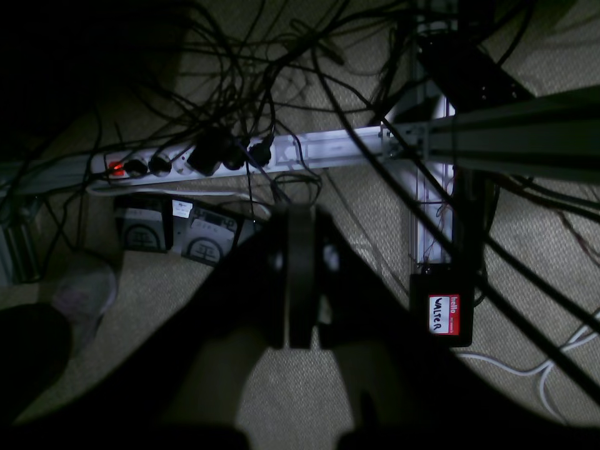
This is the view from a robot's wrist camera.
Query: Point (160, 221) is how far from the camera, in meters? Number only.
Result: 0.615
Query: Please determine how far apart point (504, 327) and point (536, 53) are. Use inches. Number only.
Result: 20.0
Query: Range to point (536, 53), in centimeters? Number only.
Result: 58.0
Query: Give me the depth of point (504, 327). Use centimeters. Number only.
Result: 68.2
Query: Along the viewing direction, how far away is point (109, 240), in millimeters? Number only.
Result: 664
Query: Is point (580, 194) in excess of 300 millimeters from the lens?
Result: Yes
